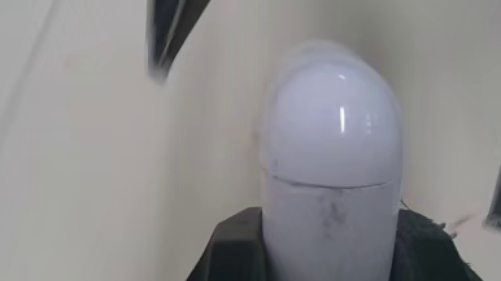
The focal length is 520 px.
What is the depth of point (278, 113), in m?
0.07
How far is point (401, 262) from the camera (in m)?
0.07
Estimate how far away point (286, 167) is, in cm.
7.1
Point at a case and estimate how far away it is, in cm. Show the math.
Location: (327, 192)
Edge pixels: (262, 190), (400, 190)
Apparent span = 400 - 262 = 138 px
Physical span: about 2.0 cm
Distance = focal length * physical span / apparent span = 520 * 2.0 / 138 = 7.5 cm
